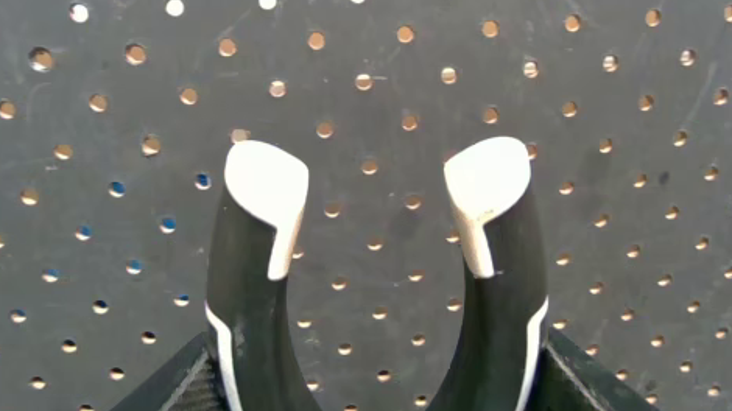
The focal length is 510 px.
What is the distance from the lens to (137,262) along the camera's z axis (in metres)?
0.16

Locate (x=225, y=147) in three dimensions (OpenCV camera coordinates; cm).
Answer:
(-4.2, -1.8, 15.1)

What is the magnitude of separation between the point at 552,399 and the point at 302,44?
11.2 cm

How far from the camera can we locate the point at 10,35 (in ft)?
0.44

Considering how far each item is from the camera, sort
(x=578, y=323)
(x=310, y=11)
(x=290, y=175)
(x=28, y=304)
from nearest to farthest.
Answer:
1. (x=290, y=175)
2. (x=310, y=11)
3. (x=28, y=304)
4. (x=578, y=323)

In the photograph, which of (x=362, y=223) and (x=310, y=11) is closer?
(x=310, y=11)

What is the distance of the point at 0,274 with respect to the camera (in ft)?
0.52

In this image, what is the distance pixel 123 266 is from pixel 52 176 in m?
0.04

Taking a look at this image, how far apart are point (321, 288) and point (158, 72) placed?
0.277ft

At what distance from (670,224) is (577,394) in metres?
0.13

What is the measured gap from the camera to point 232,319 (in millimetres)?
78

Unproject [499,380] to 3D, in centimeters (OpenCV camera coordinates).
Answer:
(2.2, 2.8, 8.4)

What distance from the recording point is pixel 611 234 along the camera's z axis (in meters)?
0.18

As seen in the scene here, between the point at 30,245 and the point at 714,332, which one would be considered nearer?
the point at 30,245

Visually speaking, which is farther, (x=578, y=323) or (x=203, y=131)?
(x=578, y=323)

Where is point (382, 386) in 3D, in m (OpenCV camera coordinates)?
(0.006, 0.065, 0.186)

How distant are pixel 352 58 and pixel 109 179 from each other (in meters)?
0.08

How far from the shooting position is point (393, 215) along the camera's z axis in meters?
0.16

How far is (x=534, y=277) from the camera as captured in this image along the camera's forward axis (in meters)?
0.08

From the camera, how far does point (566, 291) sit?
0.18 m

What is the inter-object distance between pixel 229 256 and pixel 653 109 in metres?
0.15

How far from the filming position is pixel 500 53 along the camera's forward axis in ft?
0.49

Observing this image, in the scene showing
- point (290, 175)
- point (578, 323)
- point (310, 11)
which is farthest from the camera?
point (578, 323)
